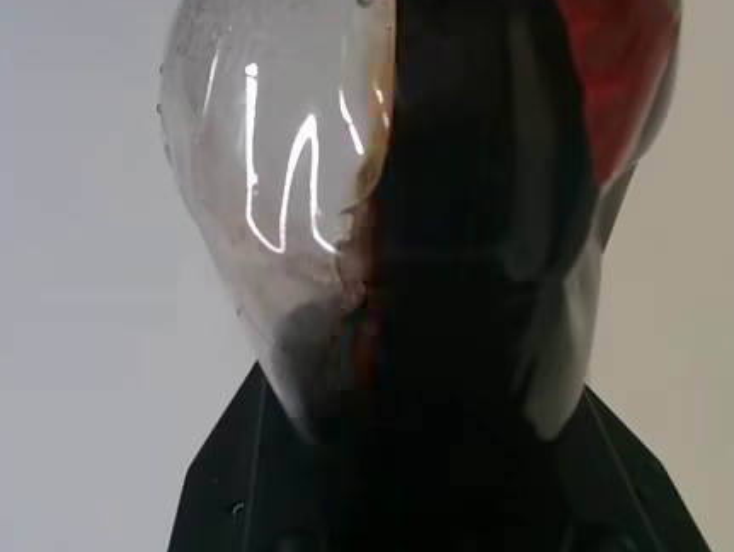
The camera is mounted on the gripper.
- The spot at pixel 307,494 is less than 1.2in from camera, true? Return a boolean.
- false
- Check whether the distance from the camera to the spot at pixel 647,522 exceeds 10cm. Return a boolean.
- false
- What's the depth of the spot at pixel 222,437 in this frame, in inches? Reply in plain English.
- Looking through the camera, the spot at pixel 222,437 is about 2.8in away.
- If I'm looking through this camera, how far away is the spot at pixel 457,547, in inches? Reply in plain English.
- In camera coordinates, the spot at pixel 457,547 has a depth of 2.7in.
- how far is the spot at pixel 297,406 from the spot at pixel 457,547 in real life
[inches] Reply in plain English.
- Taking depth into account, the spot at pixel 457,547 and the spot at pixel 297,406 are 0.9in apart.
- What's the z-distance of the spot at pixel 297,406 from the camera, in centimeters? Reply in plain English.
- Relative to the camera, the spot at pixel 297,406 sits at a depth of 6.7cm.
